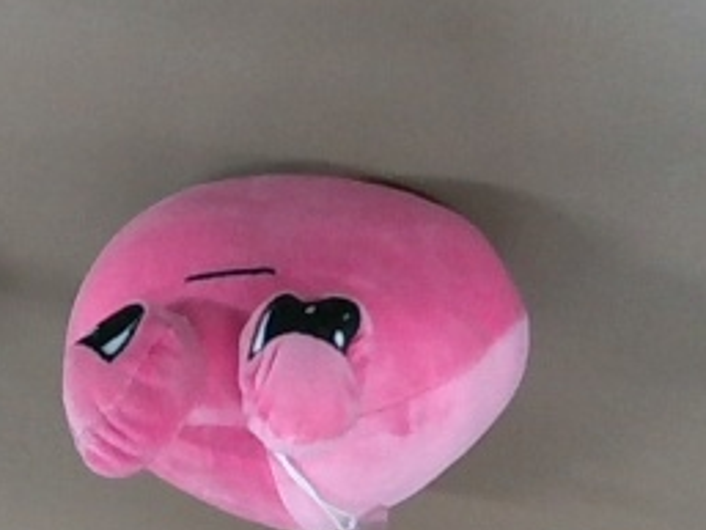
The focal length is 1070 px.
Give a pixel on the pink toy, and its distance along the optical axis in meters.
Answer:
(300, 388), 0.320 meters

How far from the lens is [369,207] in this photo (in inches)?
17.01

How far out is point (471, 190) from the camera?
484 millimetres

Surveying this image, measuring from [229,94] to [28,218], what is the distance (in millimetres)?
132

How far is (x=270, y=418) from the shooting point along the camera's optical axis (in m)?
0.32

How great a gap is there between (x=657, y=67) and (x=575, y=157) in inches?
2.04

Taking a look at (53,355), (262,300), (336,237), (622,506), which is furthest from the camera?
(53,355)

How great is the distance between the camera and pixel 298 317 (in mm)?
336

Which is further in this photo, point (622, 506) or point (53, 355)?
point (53, 355)

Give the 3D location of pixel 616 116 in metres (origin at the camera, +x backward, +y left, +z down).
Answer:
(-0.459, -0.113, -0.064)

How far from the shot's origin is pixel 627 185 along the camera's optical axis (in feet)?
1.53

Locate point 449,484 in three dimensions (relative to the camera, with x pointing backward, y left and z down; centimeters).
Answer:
(-52.9, -4.6, 10.6)

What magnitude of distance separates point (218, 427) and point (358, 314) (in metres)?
0.07

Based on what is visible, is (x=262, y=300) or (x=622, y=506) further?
(x=622, y=506)

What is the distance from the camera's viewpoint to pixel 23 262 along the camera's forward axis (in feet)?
1.82

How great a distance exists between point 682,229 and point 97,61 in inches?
11.18

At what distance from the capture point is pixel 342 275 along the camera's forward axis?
0.38m

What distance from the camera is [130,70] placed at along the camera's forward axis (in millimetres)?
508
